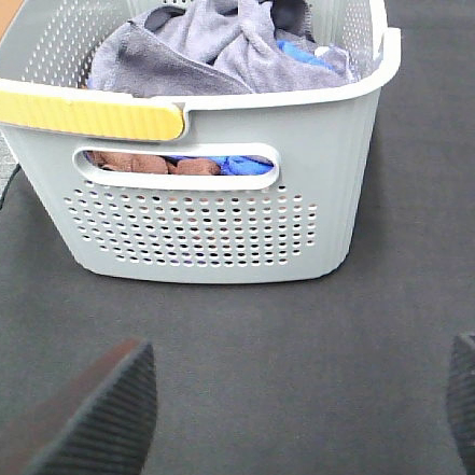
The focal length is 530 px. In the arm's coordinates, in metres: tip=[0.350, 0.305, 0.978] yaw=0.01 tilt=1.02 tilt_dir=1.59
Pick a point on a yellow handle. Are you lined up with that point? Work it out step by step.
Yellow handle: pixel (66, 108)
Going straight down, the gripper lands: below the image
Error right in the image ≈ -0.120 m
Error up in the image ≈ 0.172 m
Image right, in the arm's axes = (cos(yaw), sin(yaw)) = (cos(0.01), sin(0.01)) = (1.000, 0.010)
Image up, in the arm's axes = (-sin(yaw), cos(yaw)) = (-0.010, 1.000)
Move = error right · image right + error up · image up = -0.120 · (1.000, 0.010) + 0.172 · (-0.010, 1.000) = (-0.122, 0.171) m
New position = tip + move = (0.350, 0.305) + (-0.122, 0.171) = (0.228, 0.476) m
Distance to move = √((-0.122)² + 0.171²) = 0.210 m
Lined up (within 0.02 m)? 0.210 ≥ 0.02, so no
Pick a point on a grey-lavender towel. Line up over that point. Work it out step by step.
Grey-lavender towel: pixel (215, 49)
Going straight down, the gripper lands: below the image
Error right in the image ≈ -0.077 m
Error up in the image ≈ 0.393 m
Image right, in the arm's axes = (cos(yaw), sin(yaw)) = (cos(0.01), sin(0.01)) = (1.000, 0.010)
Image up, in the arm's axes = (-sin(yaw), cos(yaw)) = (-0.010, 1.000)
Move = error right · image right + error up · image up = -0.077 · (1.000, 0.010) + 0.393 · (-0.010, 1.000) = (-0.081, 0.392) m
New position = tip + move = (0.350, 0.305) + (-0.081, 0.392) = (0.269, 0.697) m
Distance to move = √((-0.081)² + 0.392²) = 0.400 m
Lined up to begin with (within 0.02 m)? 0.400 ≥ 0.02, so no
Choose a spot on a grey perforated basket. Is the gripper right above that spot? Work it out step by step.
Grey perforated basket: pixel (207, 222)
Going straight down, the gripper lands: below the image
Error right in the image ≈ -0.061 m
Error up in the image ≈ 0.177 m
Image right, in the arm's axes = (cos(yaw), sin(yaw)) = (cos(0.01), sin(0.01)) = (1.000, 0.010)
Image up, in the arm's axes = (-sin(yaw), cos(yaw)) = (-0.010, 1.000)
Move = error right · image right + error up · image up = -0.061 · (1.000, 0.010) + 0.177 · (-0.010, 1.000) = (-0.063, 0.176) m
New position = tip + move = (0.350, 0.305) + (-0.063, 0.176) = (0.287, 0.481) m
Distance to move = √((-0.063)² + 0.176²) = 0.187 m
Lined up (within 0.02 m)? 0.187 ≥ 0.02, so no
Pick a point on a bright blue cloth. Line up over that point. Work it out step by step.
Bright blue cloth: pixel (301, 54)
Going straight down, the gripper lands: below the image
Error right in the image ≈ 0.002 m
Error up in the image ≈ 0.401 m
Image right, in the arm's axes = (cos(yaw), sin(yaw)) = (cos(0.01), sin(0.01)) = (1.000, 0.010)
Image up, in the arm's axes = (-sin(yaw), cos(yaw)) = (-0.010, 1.000)
Move = error right · image right + error up · image up = 0.002 · (1.000, 0.010) + 0.401 · (-0.010, 1.000) = (-0.002, 0.401) m
New position = tip + move = (0.350, 0.305) + (-0.002, 0.401) = (0.348, 0.706) m
Distance to move = √((-0.002)² + 0.401²) = 0.401 m
Lined up to begin with (within 0.02 m)? 0.401 ≥ 0.02, so no
